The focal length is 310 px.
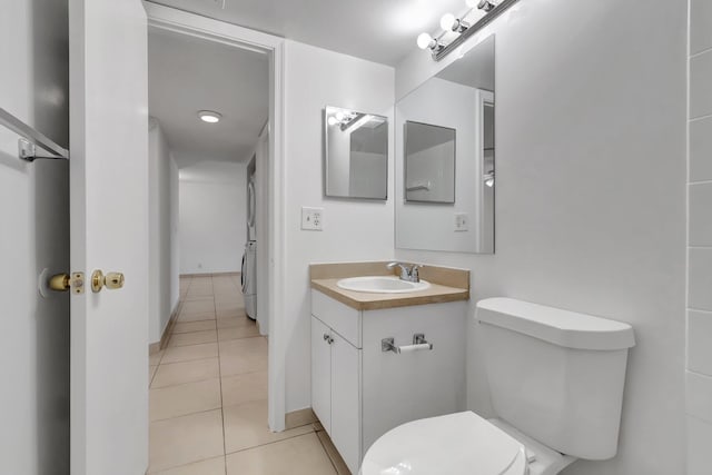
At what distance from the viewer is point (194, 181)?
649cm

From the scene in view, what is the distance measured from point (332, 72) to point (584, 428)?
73.7 inches

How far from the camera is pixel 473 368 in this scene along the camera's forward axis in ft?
4.47

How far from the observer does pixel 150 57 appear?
1843mm

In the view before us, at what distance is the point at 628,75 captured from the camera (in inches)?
33.5

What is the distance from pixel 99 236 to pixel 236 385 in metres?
1.70

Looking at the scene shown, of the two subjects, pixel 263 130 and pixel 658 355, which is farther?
pixel 263 130

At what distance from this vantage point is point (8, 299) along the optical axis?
0.60 meters

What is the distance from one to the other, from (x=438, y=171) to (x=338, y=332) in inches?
37.9

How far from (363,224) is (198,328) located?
2543 mm

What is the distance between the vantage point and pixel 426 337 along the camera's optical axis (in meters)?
1.27

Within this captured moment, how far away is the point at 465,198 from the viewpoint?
1435 mm

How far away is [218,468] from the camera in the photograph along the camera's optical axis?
1351 millimetres

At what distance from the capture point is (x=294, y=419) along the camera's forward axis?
64.8 inches

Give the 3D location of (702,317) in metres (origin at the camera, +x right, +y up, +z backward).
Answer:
(0.79, -0.18, -0.70)

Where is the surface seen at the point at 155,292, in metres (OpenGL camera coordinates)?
(-1.74, -0.47, -2.64)

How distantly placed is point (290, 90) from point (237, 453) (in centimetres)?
183

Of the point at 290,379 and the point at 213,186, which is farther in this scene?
the point at 213,186

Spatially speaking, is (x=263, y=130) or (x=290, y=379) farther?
(x=263, y=130)

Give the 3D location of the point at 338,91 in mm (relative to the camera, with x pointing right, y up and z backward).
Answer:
(-99, 834, -1749)

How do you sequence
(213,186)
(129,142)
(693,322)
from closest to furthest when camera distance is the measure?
(693,322) < (129,142) < (213,186)

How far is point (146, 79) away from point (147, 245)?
667 millimetres

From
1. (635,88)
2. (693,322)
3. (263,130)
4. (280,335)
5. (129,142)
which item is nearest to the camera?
(693,322)
